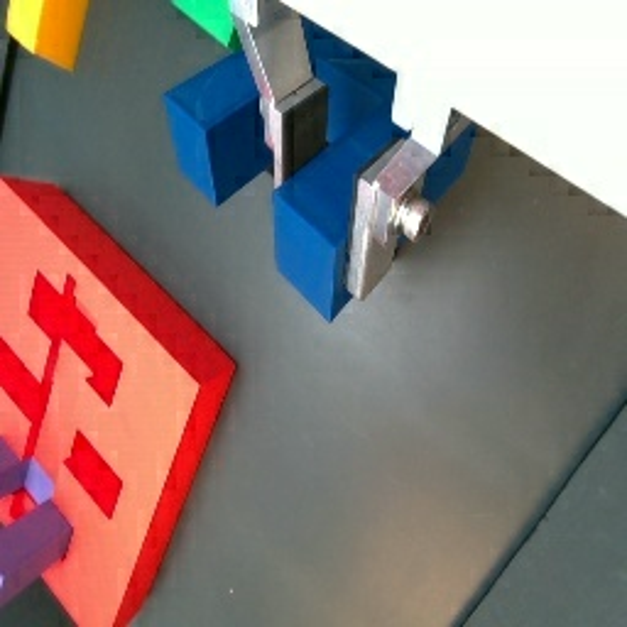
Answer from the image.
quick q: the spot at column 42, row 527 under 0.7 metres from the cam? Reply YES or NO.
YES

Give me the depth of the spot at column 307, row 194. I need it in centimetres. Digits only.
14.5

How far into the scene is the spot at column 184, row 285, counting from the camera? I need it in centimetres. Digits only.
32.8

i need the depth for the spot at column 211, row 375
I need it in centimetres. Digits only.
28.4

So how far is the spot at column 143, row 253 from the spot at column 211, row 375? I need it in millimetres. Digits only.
120

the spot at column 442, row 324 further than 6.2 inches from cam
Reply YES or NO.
YES

